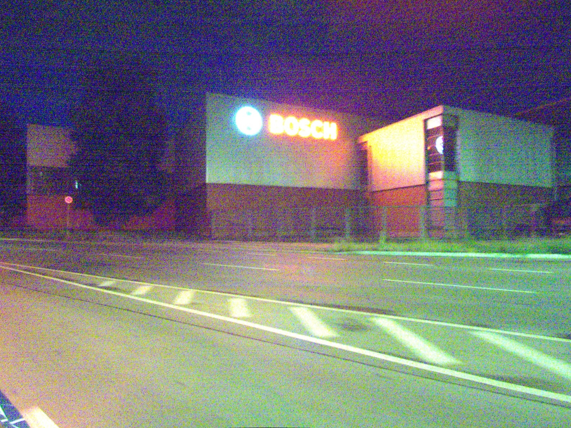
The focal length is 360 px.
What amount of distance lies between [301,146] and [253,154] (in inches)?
192

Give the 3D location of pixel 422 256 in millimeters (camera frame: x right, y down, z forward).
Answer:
(5379, 1648, 14250)

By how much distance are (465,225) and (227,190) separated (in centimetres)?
1847

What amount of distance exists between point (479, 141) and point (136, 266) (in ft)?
88.0

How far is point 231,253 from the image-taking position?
1602 cm

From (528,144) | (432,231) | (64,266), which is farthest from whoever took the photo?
(528,144)

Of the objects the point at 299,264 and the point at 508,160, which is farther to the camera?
the point at 508,160

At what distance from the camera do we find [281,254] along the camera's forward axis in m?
15.1

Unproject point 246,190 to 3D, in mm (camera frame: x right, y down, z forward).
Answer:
(-3297, -1904, 29996)

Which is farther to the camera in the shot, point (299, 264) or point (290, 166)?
point (290, 166)

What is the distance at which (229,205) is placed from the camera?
96.1 feet

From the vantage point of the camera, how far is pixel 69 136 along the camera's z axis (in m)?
37.9

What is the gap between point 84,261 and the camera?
12.8 m

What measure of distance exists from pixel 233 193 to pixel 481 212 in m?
18.8

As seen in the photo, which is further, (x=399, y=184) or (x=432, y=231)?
(x=399, y=184)

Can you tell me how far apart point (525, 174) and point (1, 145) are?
5634 cm

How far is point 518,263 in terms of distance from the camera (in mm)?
11913

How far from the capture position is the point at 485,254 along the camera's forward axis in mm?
14260

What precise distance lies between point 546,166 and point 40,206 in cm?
4890

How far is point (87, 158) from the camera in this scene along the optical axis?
30596 mm

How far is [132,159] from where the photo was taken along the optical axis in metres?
31.4

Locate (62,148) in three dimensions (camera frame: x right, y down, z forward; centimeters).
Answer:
(-2413, -693, 3761)

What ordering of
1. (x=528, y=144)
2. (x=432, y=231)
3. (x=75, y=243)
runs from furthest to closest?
(x=528, y=144), (x=432, y=231), (x=75, y=243)
